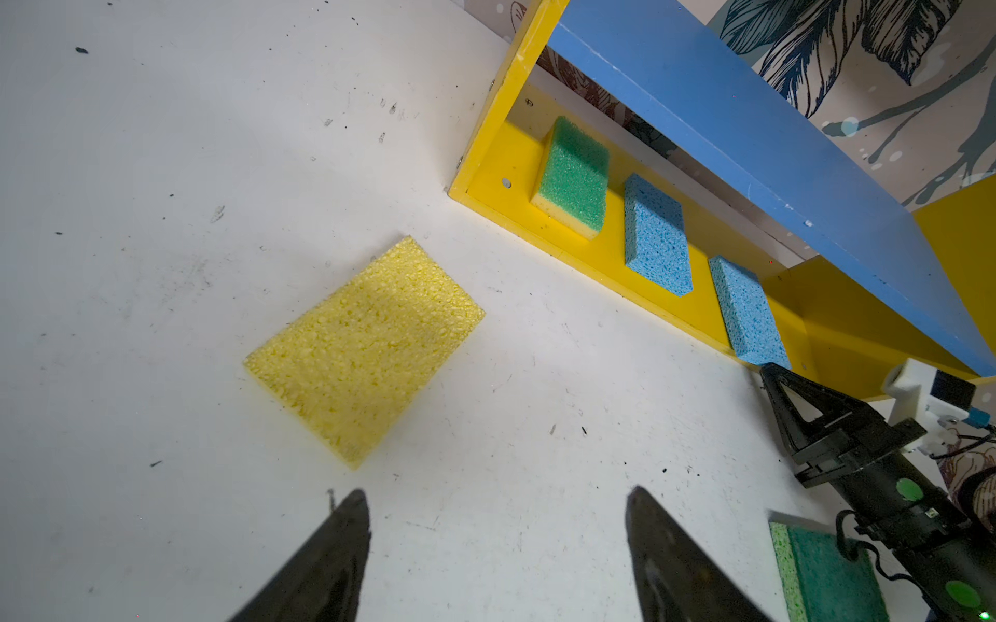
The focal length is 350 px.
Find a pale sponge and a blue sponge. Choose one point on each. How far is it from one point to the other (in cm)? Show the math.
Pale sponge: pixel (347, 366), depth ≈ 19.3 cm
Blue sponge: pixel (655, 221), depth ≈ 37.6 cm
Offset in the image plane ≈ 27.8 cm
Depth offset = 37.6 - 19.3 = 18.3 cm
Distance = √(offset in the image plane² + depth offset²) = √(27.8² + 18.3²) = 33.3 cm
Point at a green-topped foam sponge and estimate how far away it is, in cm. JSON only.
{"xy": [831, 586], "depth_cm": 29.6}
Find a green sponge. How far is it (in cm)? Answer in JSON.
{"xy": [572, 184], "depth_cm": 32.6}
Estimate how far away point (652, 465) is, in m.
0.281
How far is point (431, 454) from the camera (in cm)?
20.9
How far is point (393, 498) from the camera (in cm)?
19.1
